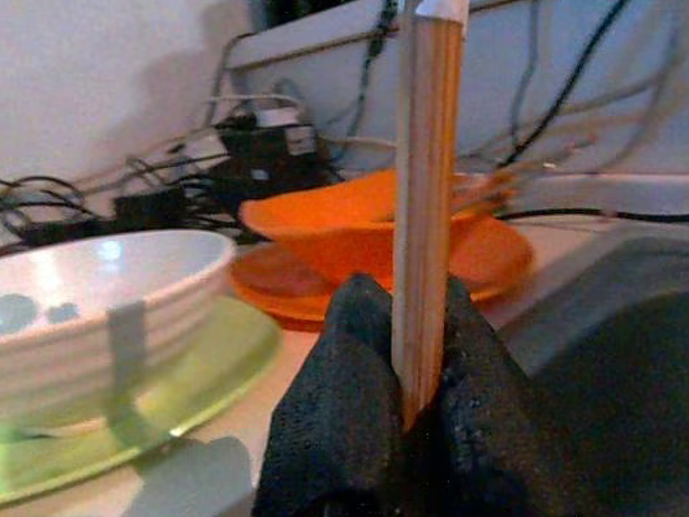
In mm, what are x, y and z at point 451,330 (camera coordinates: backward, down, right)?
(-73, 10, 15)

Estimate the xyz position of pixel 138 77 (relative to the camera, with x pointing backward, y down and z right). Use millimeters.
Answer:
(-725, -250, -284)

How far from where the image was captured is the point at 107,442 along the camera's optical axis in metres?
0.220

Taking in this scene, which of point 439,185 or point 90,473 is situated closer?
point 439,185

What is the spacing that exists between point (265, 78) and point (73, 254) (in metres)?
0.532

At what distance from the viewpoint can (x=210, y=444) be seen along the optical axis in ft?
0.734

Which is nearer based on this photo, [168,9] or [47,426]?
[47,426]

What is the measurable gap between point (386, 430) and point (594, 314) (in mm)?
263

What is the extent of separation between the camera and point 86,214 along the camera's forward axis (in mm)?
685

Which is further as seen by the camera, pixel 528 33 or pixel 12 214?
pixel 12 214

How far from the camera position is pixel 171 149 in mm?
761

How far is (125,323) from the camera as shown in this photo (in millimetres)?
192

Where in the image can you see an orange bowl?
(340,228)

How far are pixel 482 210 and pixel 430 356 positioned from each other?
26.2cm

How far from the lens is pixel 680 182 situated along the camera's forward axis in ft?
1.260

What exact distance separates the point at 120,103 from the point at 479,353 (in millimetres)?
765

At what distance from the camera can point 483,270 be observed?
1.133 feet

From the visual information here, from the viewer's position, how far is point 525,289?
32.4 centimetres
